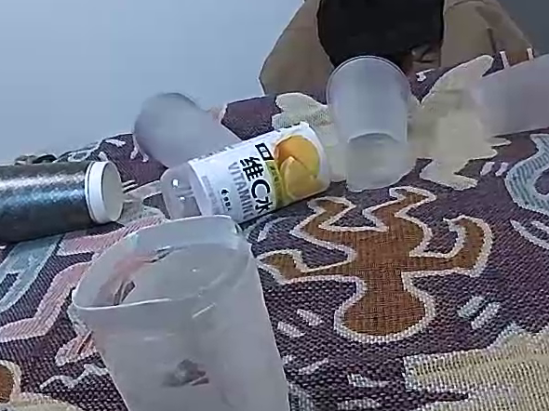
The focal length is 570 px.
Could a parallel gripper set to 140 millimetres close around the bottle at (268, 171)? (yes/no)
yes
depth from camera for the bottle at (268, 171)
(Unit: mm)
439 millimetres
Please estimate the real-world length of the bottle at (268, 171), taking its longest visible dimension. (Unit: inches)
5 inches
